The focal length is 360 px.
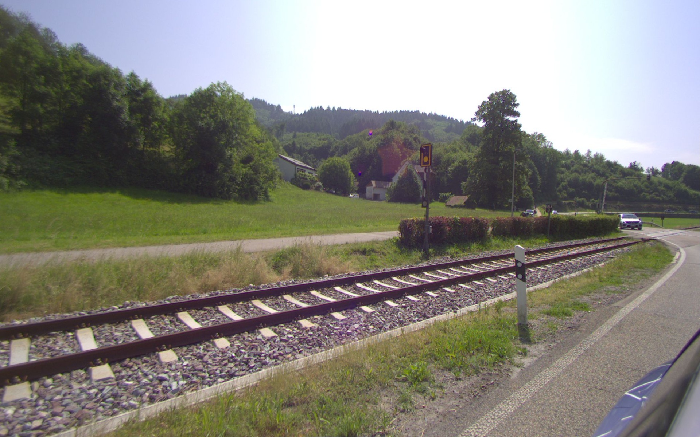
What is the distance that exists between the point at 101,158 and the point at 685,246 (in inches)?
1974

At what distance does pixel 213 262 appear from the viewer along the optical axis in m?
9.37

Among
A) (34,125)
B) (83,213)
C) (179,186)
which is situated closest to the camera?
(83,213)

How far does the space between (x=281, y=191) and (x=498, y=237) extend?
58042 millimetres

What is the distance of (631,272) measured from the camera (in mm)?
9853

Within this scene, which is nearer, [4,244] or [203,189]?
[4,244]

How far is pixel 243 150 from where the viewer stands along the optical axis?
58771 millimetres

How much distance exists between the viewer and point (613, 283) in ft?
26.6

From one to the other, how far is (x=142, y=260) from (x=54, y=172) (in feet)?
123

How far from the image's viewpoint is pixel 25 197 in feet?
99.7

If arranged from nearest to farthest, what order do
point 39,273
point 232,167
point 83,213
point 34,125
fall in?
point 39,273
point 83,213
point 34,125
point 232,167

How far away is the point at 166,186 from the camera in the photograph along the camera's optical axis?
44.3 meters

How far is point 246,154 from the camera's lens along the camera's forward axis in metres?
57.8

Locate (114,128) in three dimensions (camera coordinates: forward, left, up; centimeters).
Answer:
(4021, 2564, 924)

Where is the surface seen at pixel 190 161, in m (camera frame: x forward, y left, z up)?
(46.54, 19.91, 6.59)

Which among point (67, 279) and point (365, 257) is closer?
point (67, 279)

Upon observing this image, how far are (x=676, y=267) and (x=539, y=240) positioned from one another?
34.0 ft

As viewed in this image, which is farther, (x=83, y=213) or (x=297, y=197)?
(x=297, y=197)

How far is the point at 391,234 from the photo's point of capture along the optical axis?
54.5ft

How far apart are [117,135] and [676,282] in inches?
1876

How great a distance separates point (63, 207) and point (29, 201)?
2.91m

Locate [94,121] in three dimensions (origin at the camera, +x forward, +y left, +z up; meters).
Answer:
(40.35, 27.92, 9.96)

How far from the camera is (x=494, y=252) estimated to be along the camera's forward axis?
48.4 ft
